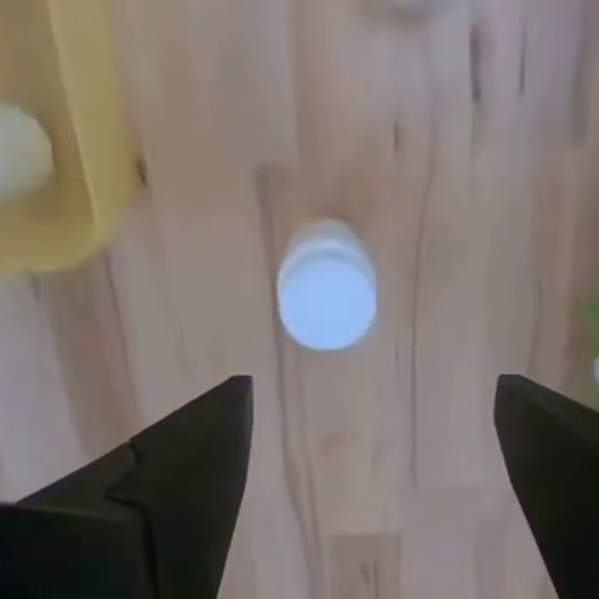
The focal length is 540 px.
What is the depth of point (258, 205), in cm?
25.4
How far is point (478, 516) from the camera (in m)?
0.31
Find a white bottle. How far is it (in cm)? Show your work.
Position in the image: (328, 288)
Endpoints: (277, 285), (375, 285)
Apparent span = 375 - 277 = 98 px
Actual span ≈ 3.5 cm
Depth = focal length · actual span / apparent span = 540 · 3.5 / 98 = 19.3 cm
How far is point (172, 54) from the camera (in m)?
0.23
